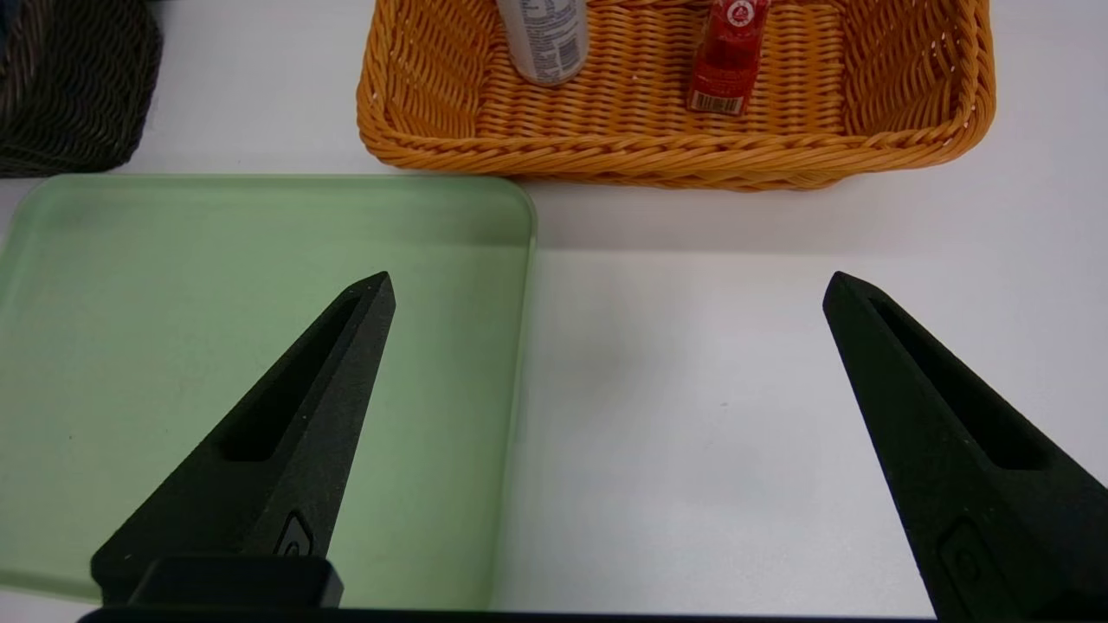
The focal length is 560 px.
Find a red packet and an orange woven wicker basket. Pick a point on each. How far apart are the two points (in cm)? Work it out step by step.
Red packet: pixel (729, 54), depth ≈ 28.0 cm
Orange woven wicker basket: pixel (871, 102), depth ≈ 30.3 cm
Difference in the image plane ≈ 8.6 cm
Depth difference = 30.3 − 28.0 = 2.3 cm
Straight-line distance = √(difference in the image plane² + depth difference²) = √(8.6² + 2.3²) = 8.9 cm
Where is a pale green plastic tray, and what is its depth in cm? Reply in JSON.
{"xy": [170, 273], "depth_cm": 37.7}
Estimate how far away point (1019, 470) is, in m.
0.074
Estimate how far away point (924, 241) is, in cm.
31.0
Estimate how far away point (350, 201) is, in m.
0.372
